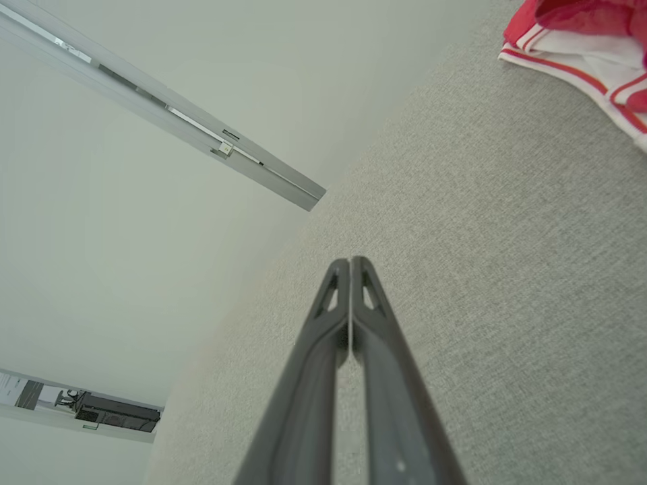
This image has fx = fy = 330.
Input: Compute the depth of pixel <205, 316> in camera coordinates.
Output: Maybe 1.009 m.
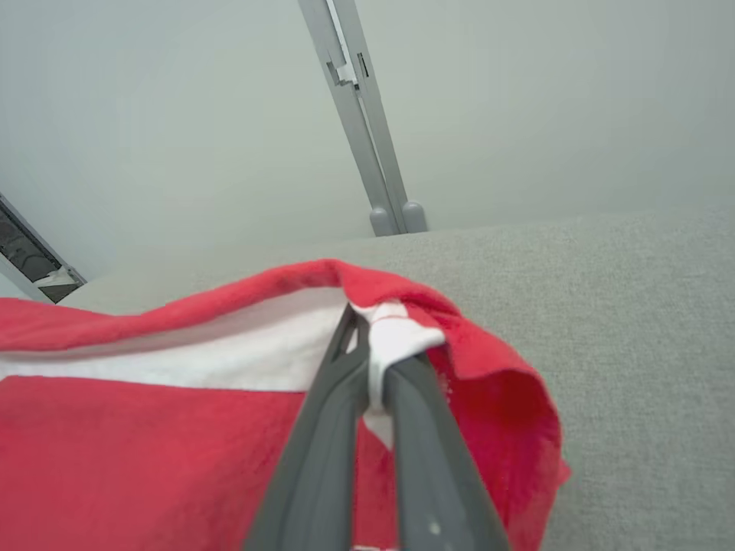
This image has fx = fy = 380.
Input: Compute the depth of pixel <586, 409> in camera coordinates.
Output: Maybe 0.202 m.
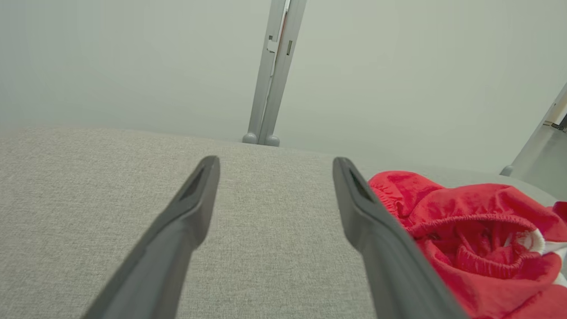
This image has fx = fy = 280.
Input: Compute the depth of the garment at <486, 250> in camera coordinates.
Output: Maybe 0.245 m.
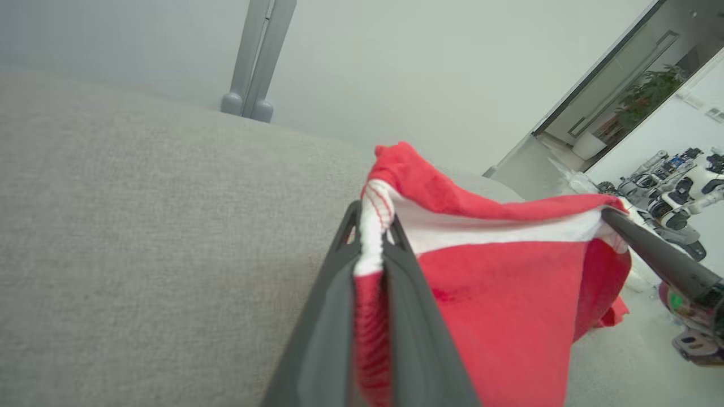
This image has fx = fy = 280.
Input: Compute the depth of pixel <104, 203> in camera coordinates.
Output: Maybe 0.172 m.
